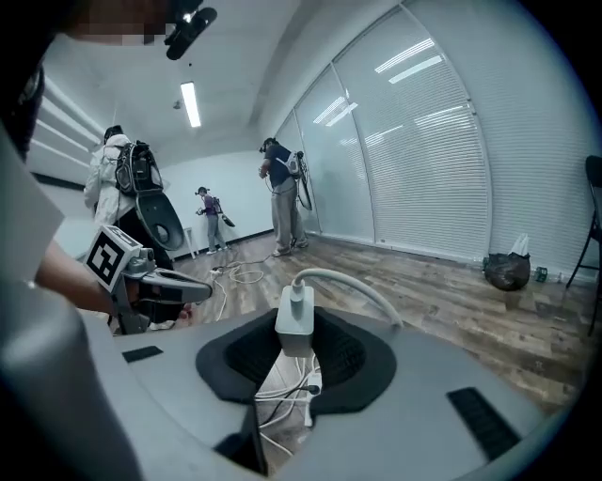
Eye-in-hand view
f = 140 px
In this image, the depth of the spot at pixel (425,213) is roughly 0.98 m.
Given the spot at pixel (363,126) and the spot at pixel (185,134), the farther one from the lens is the spot at pixel (185,134).
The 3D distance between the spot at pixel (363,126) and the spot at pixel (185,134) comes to 4.52 m.
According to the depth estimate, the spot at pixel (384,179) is 1.24 m from the camera.
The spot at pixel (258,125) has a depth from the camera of 3.65 m.
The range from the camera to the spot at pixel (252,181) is 3.82 m.
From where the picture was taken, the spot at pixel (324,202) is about 2.20 m away.
